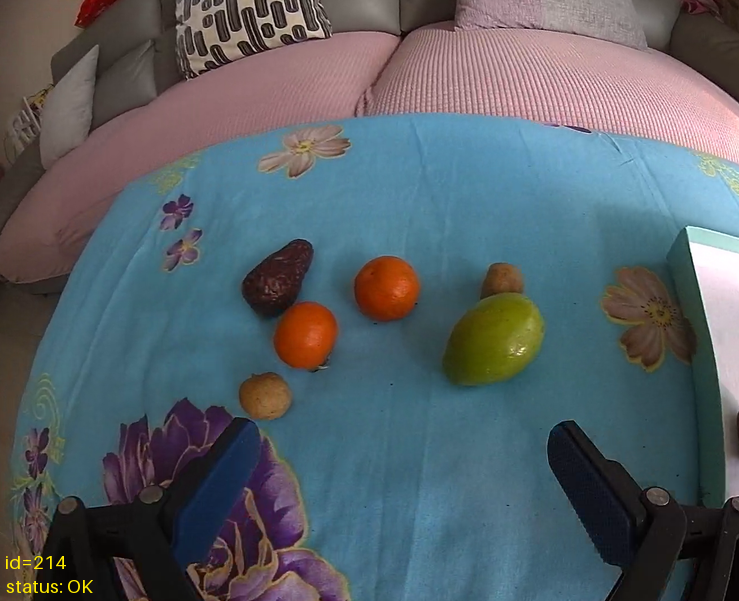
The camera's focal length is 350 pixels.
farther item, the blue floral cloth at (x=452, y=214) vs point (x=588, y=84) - point (x=588, y=84)
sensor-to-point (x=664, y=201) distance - 19.6 centimetres
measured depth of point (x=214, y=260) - 24.6 centimetres
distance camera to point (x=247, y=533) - 13.7 centimetres
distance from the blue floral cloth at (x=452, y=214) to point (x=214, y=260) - 17.7 centimetres
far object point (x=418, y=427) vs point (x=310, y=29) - point (x=310, y=29)
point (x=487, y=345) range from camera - 14.5 centimetres
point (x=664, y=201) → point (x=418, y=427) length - 26.1 centimetres
